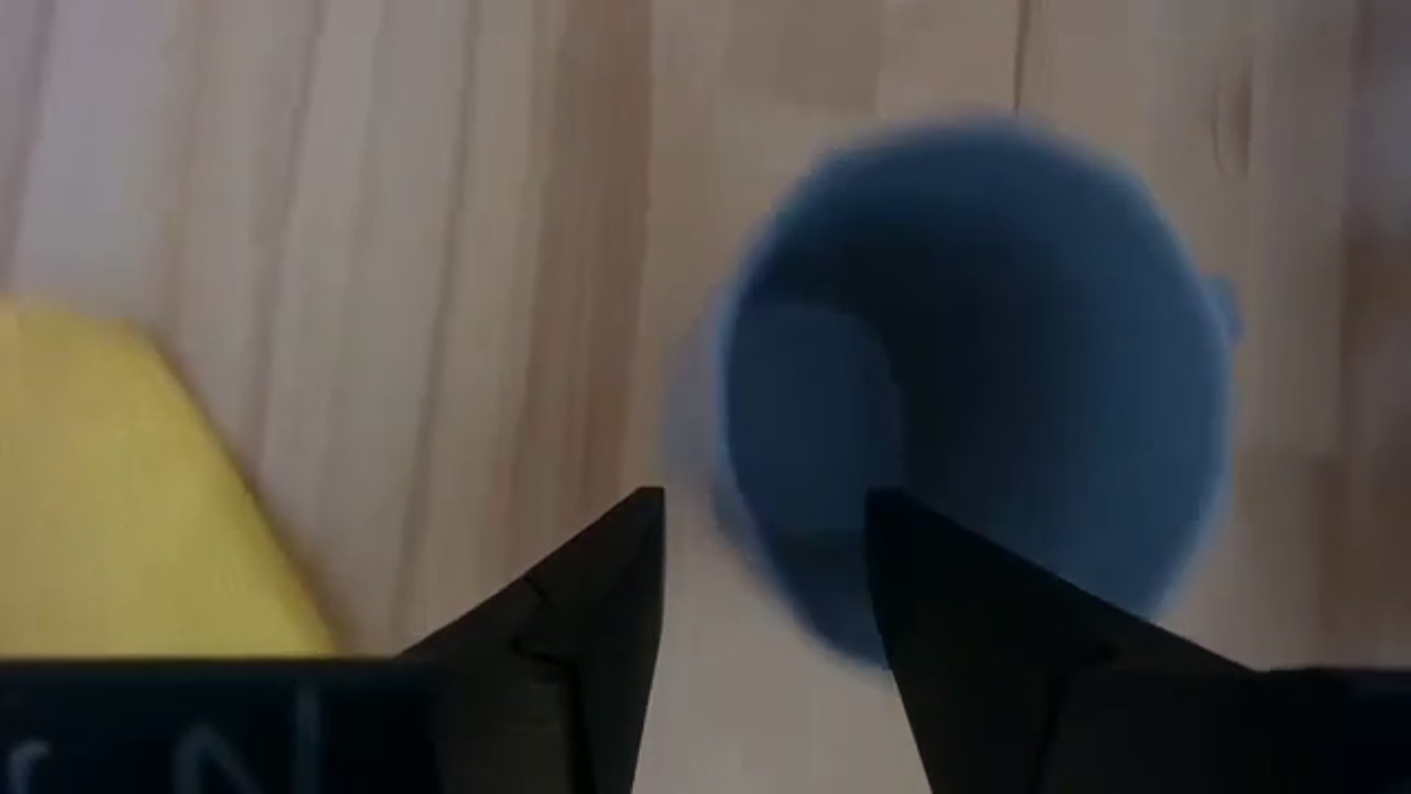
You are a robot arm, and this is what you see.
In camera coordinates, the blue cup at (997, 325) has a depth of 6.3 inches.
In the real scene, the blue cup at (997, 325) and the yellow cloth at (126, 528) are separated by 7.7 inches, point to point.
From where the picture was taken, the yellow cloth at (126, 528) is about 6.0 inches away.
